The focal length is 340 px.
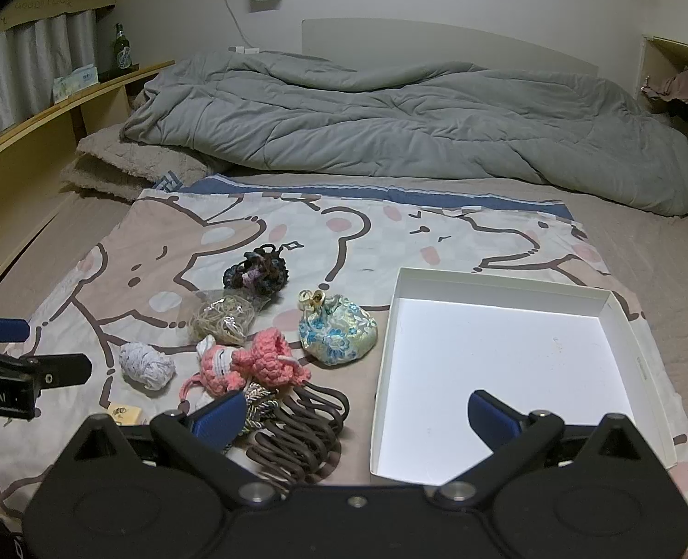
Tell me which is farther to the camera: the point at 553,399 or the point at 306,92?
the point at 306,92

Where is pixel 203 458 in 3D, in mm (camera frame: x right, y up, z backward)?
(-31, -38, -63)

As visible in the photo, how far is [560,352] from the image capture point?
0.364 meters

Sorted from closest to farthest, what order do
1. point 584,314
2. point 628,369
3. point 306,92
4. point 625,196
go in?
point 628,369 < point 584,314 < point 625,196 < point 306,92

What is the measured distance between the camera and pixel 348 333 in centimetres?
38.1

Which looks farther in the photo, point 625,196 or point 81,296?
point 625,196

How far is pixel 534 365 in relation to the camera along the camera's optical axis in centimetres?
35.5

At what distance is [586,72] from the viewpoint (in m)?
0.923

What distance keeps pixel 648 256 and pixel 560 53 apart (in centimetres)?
92.0

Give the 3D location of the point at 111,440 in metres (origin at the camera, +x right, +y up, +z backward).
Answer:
(-0.056, -0.036, -0.061)

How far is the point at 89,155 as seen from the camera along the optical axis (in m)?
0.730

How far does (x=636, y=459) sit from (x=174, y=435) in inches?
4.49

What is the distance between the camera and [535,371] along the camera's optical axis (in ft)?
1.142

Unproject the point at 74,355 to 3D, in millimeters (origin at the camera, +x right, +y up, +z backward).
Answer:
(-162, -41, -154)

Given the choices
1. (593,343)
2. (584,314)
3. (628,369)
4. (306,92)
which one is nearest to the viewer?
(628,369)

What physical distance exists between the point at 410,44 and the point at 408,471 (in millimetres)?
1281

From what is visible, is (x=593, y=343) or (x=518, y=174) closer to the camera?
(x=593, y=343)

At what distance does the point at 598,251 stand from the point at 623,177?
39.6 cm

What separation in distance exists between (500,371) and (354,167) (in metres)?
0.600

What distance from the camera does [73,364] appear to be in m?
0.153

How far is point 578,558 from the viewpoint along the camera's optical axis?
29mm

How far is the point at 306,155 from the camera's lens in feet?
2.599

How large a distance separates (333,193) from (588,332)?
52.9 cm
